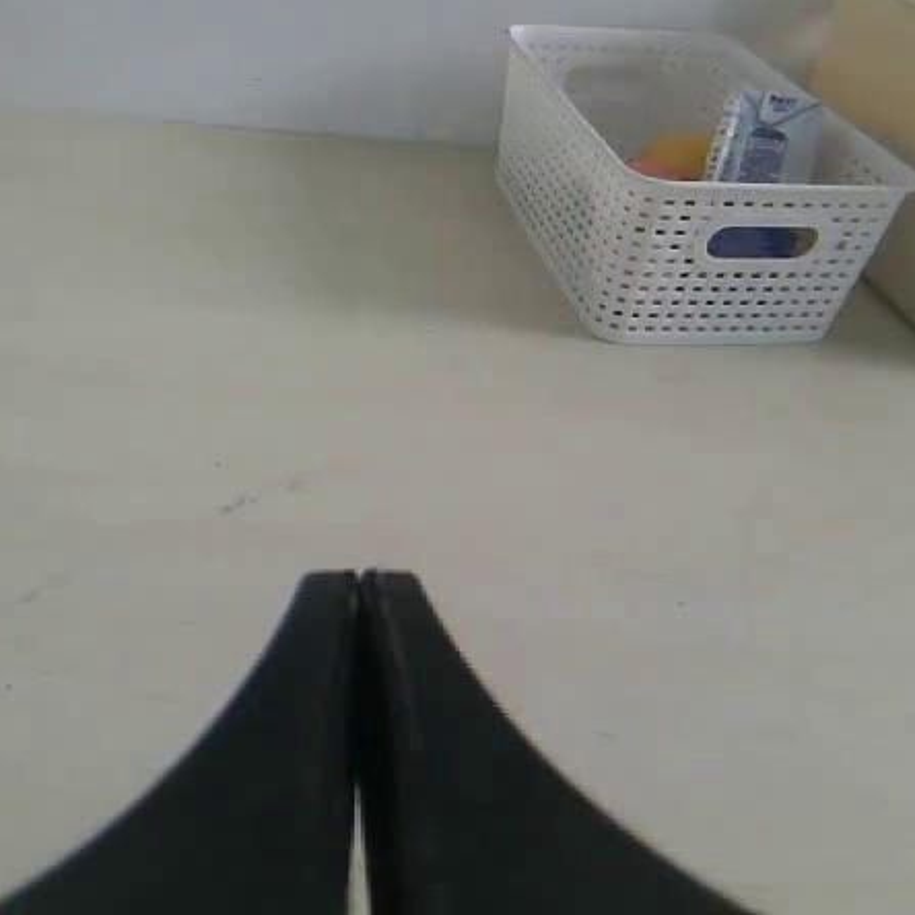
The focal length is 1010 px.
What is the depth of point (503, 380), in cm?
45.7
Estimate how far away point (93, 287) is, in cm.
48.8
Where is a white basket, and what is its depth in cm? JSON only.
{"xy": [619, 235], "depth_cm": 46.1}
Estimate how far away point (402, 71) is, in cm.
64.4
